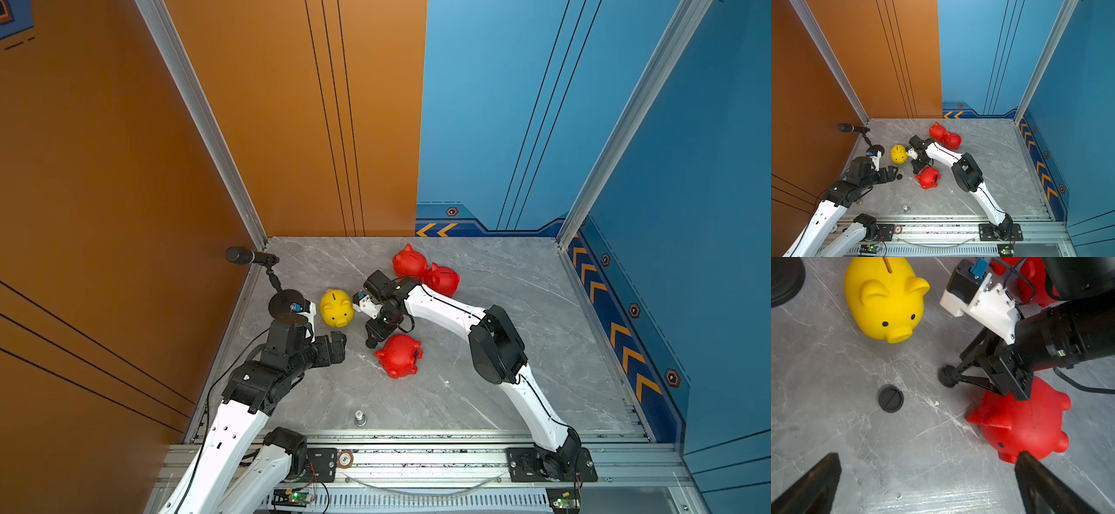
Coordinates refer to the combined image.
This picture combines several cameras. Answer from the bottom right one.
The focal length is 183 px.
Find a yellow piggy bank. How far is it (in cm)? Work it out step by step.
Location: (885, 294)
Edges: (844, 283), (924, 305)
Span in the image = sqrt((924 - 844)^2 + (305 - 283)^2) = 83 px
Real span: about 10.0 cm
Depth = focal length * real span / span in the image = 183 * 10.0 / 83 = 22.0 cm
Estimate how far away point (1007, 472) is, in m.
0.295
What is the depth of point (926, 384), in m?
0.294
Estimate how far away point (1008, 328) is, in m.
0.193
